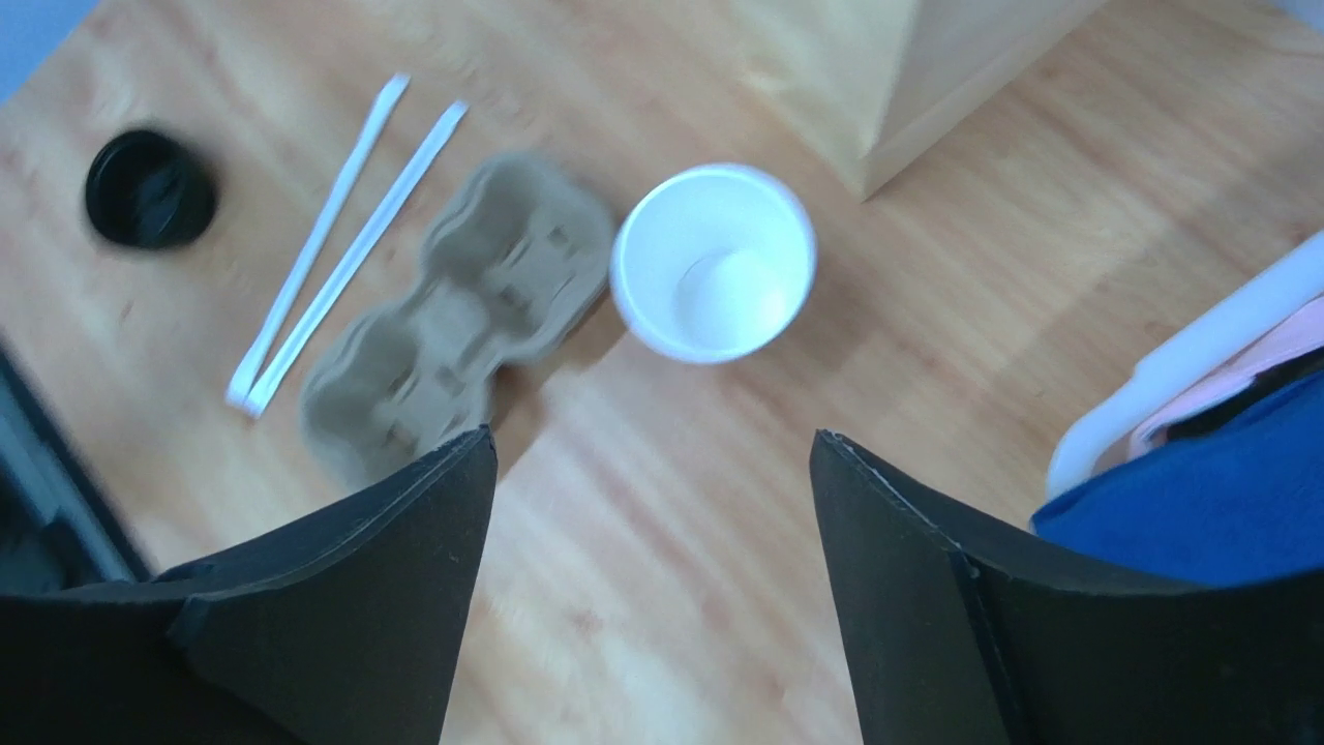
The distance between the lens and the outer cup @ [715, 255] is 11.6 inches.
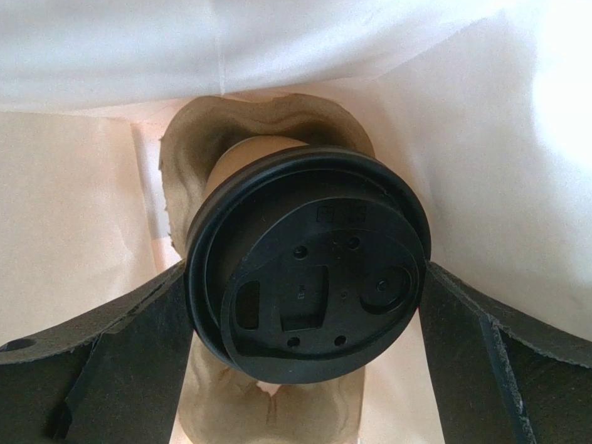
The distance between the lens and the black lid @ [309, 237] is 4.5 inches.
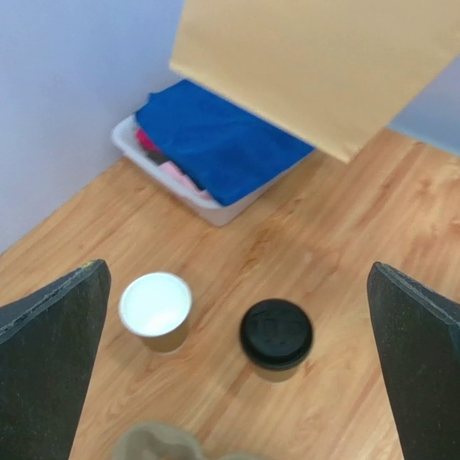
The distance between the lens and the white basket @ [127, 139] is 29.9 inches.
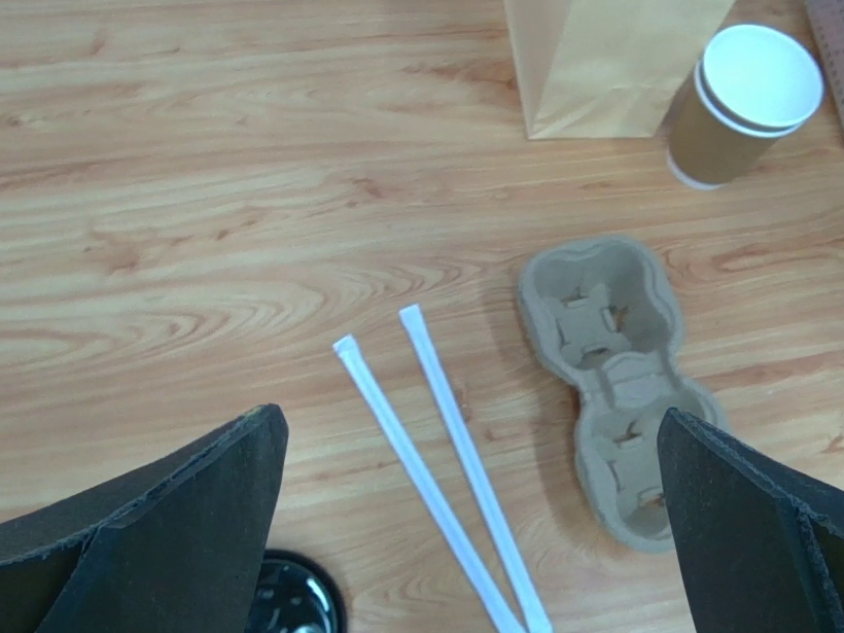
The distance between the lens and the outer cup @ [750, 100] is 18.2 inches.
